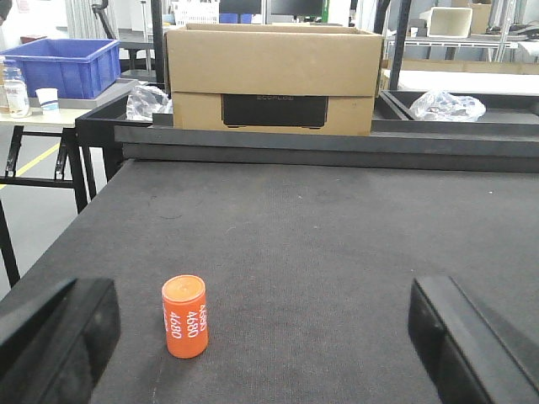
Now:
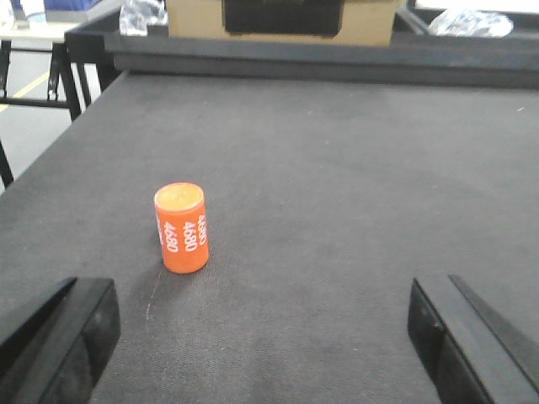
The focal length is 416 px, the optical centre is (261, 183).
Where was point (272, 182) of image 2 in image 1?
[265, 266]
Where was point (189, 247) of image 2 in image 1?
[191, 334]
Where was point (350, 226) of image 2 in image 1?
[336, 309]
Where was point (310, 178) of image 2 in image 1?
[300, 261]
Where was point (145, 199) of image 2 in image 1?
[150, 285]
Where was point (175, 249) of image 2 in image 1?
[179, 336]
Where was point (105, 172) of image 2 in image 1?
[114, 259]
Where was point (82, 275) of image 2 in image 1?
hidden
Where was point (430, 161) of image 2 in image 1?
[408, 244]
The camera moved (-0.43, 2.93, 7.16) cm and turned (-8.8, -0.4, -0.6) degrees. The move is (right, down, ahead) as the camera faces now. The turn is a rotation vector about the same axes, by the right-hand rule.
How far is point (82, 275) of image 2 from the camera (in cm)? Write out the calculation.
Same point in image 1: hidden, so can't triangulate
Depth ≈ 41.5 cm
